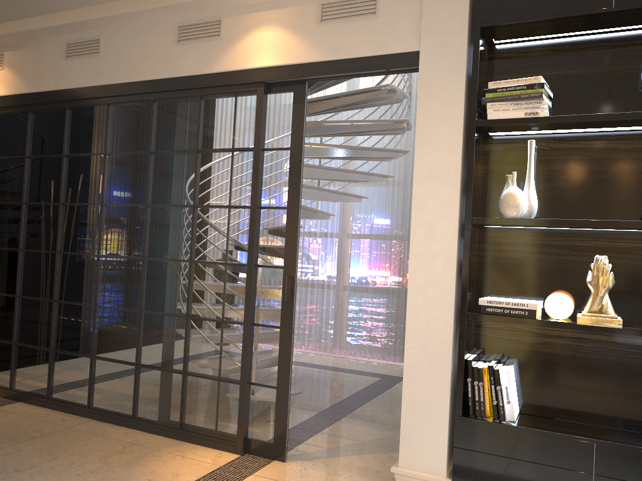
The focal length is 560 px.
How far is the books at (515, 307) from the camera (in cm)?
269.2
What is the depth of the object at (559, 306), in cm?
258.6
